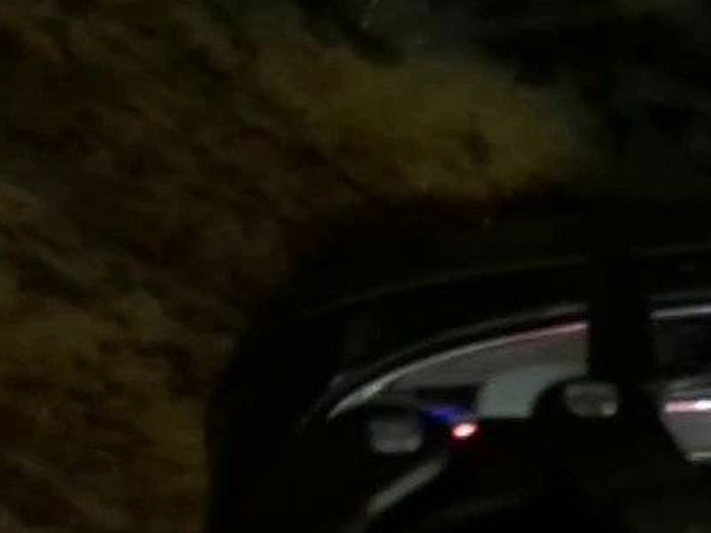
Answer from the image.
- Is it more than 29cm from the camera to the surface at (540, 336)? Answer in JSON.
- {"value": false}
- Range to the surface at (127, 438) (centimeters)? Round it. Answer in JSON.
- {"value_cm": 27}
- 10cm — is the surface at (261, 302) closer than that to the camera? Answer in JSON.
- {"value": false}
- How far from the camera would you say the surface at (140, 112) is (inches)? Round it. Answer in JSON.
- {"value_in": 8}
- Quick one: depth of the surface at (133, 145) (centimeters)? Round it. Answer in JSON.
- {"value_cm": 21}
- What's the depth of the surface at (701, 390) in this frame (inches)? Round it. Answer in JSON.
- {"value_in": 7}
